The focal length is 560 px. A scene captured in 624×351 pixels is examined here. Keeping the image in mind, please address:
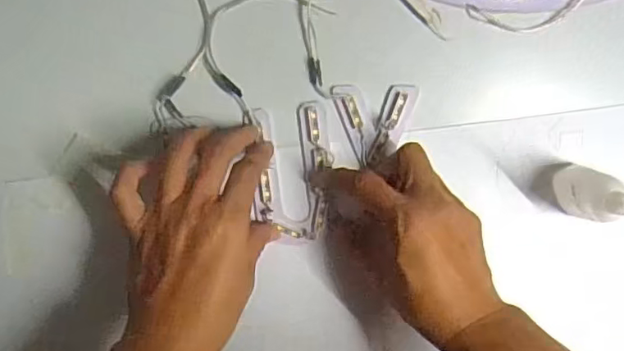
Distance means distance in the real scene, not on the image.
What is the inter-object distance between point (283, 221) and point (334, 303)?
80 millimetres

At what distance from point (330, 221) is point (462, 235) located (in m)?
0.110

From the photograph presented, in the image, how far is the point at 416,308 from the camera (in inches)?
14.62

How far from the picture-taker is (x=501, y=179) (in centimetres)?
45.9

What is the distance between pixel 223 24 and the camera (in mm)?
432

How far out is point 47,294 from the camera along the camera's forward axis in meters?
0.456

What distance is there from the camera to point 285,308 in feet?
1.502

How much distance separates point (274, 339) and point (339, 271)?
7.9 cm

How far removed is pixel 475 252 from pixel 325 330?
0.478 feet

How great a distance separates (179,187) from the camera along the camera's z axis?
380mm

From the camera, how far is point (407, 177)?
0.404 m

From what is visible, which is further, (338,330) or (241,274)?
(338,330)

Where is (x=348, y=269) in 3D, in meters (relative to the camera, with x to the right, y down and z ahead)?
(0.029, 0.077, 0.456)

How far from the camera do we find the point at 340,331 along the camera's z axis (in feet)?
1.516

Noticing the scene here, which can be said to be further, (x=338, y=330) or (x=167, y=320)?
(x=338, y=330)

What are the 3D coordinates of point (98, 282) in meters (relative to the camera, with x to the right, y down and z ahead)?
(-0.177, 0.089, 0.465)

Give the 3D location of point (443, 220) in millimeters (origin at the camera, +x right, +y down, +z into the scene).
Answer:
(90, 31, 384)

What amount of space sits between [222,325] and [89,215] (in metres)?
0.165

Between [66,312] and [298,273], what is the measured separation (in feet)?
0.643

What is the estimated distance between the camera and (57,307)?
46.0cm

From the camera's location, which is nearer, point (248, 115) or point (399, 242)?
point (399, 242)
